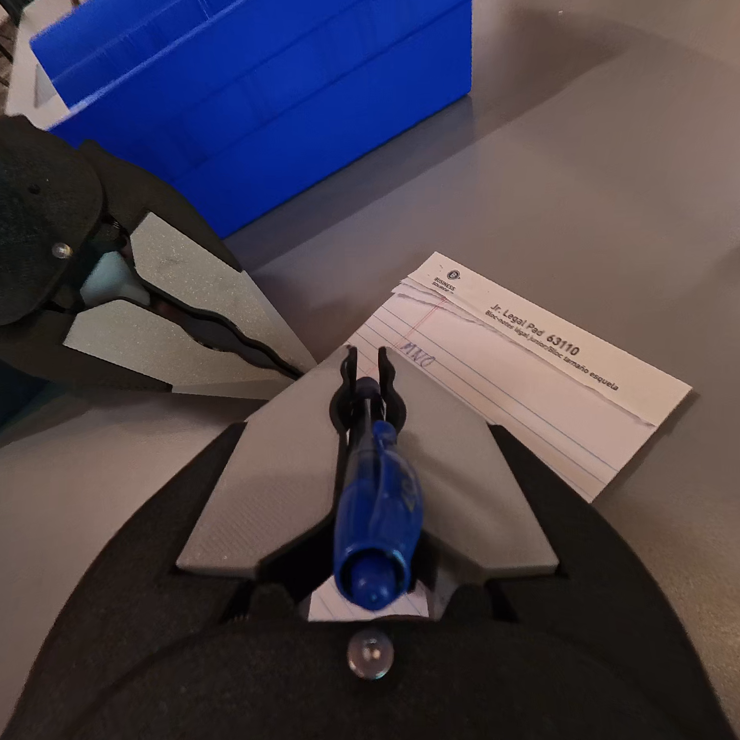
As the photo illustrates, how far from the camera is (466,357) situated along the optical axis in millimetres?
177

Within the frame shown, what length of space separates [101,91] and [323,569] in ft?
0.787

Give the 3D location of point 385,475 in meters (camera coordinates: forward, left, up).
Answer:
(0.059, -0.002, -0.017)

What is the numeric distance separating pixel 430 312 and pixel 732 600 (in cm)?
14.9

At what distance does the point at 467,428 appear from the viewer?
3.69 inches

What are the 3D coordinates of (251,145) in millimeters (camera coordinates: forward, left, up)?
(240, 72, 134)

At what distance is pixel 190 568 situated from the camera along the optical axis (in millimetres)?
62

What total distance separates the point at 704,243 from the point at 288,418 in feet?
0.623

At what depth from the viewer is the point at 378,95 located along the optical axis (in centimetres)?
24.9

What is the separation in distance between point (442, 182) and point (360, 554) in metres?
0.238

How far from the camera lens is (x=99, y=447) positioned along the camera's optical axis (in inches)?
8.88

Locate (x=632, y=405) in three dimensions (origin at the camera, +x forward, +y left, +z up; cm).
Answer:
(14.5, -9.8, -1.4)

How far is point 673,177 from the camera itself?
0.622 feet

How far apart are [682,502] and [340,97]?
26.5 cm

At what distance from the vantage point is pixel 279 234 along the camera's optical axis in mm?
267

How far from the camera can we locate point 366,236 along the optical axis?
23.9 cm

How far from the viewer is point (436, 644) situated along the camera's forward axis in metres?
0.049

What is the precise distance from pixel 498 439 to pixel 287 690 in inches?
2.55
